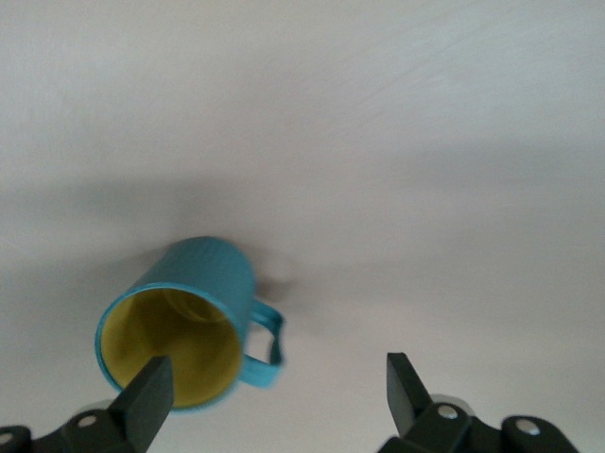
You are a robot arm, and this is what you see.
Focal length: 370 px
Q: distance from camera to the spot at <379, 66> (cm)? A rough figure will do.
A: 26
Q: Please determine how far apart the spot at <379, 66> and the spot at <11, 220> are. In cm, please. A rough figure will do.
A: 30
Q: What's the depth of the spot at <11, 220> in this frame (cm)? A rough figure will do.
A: 28
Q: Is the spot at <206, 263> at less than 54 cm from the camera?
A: yes
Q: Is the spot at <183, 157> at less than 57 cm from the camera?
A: yes
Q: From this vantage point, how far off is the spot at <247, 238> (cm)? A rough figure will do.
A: 29
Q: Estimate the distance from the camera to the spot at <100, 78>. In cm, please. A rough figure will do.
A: 25
